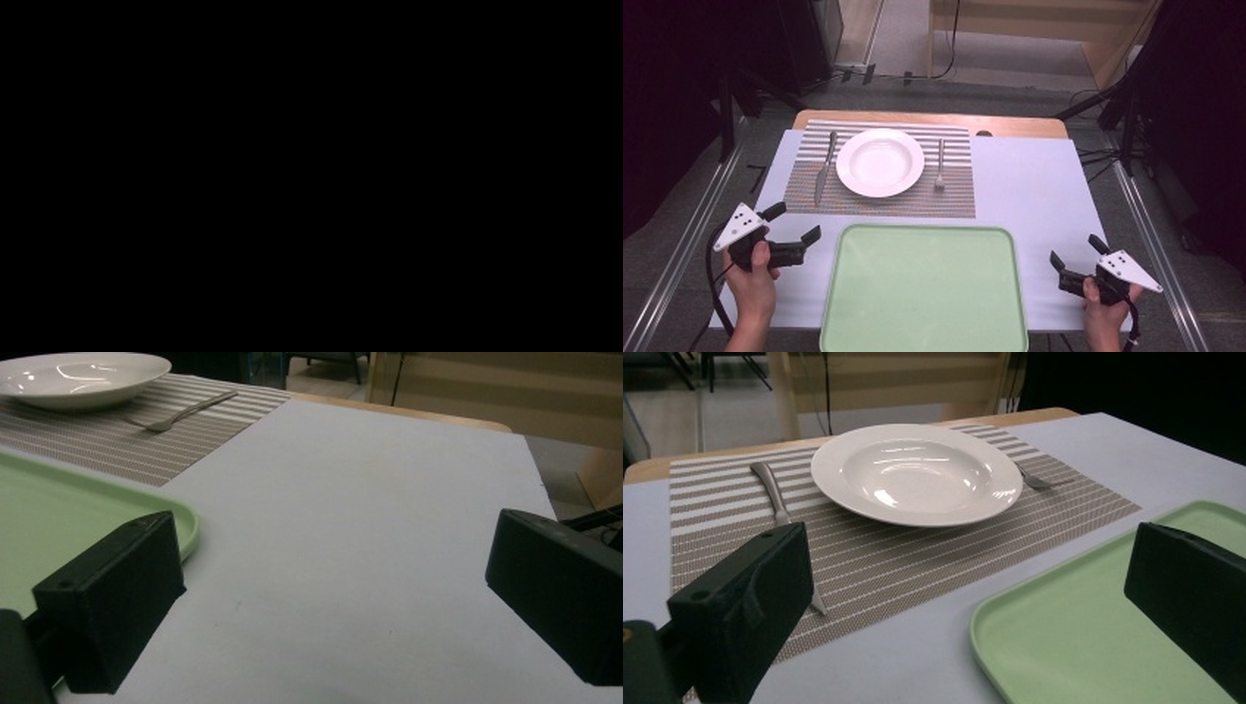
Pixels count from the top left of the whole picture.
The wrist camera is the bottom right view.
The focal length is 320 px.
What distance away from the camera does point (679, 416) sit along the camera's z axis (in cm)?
214.4

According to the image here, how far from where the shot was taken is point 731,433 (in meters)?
2.011

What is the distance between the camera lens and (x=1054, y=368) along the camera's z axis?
144.4 centimetres

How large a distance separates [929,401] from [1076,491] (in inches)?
60.08

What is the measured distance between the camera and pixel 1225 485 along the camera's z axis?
0.447 meters

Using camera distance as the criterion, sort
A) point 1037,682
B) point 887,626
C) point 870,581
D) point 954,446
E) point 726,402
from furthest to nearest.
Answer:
1. point 726,402
2. point 954,446
3. point 870,581
4. point 887,626
5. point 1037,682

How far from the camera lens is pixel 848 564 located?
25.6 centimetres

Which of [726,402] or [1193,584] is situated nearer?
[1193,584]

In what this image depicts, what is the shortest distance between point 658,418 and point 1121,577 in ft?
9.081

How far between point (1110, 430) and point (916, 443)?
0.408 m

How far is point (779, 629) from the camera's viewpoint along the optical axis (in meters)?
0.073

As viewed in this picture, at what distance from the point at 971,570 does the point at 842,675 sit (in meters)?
0.127

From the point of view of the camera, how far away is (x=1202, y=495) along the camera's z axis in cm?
42.1

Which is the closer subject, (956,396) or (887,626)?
(887,626)

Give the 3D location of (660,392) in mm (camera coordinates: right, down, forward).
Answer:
(-2110, -1049, 2440)

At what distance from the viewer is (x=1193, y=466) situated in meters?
0.492

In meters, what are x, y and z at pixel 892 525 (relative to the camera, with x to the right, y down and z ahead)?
(-0.039, -0.002, 0.301)
